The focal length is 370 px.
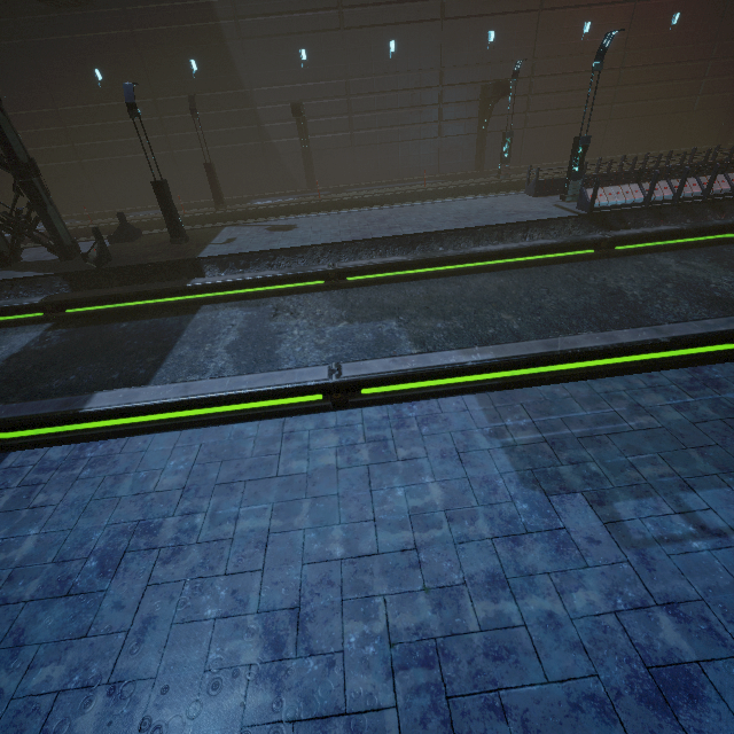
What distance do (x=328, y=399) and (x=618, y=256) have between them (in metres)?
12.5

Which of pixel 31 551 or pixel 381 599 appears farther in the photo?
pixel 31 551

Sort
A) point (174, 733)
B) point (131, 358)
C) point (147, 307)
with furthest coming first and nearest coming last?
point (147, 307) > point (131, 358) > point (174, 733)

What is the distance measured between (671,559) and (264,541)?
14.0 ft

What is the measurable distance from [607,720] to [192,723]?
3254 millimetres

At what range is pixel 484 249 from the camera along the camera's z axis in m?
13.2

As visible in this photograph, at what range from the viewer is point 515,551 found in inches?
153

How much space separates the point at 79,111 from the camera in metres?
22.7

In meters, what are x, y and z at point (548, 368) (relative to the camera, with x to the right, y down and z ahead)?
(3.90, 0.04, 7.87)

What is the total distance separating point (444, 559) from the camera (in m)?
3.89

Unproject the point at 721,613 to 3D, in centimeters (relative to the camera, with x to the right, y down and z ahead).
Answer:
(318, 220, 329)

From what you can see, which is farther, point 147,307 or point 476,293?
point 147,307

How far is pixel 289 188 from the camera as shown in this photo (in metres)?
26.3

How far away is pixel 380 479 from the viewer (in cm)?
480

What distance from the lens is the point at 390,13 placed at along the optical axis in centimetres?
2152

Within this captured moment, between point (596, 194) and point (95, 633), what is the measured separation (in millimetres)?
18190

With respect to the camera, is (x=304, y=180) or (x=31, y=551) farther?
(x=304, y=180)

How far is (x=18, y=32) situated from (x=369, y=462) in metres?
32.1

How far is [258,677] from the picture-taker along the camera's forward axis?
125 inches

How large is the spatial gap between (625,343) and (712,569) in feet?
16.5

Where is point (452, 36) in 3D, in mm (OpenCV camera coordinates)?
(5238, -20285, 22500)

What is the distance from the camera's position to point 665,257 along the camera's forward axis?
13016 mm

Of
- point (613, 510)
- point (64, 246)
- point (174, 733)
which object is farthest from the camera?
point (64, 246)
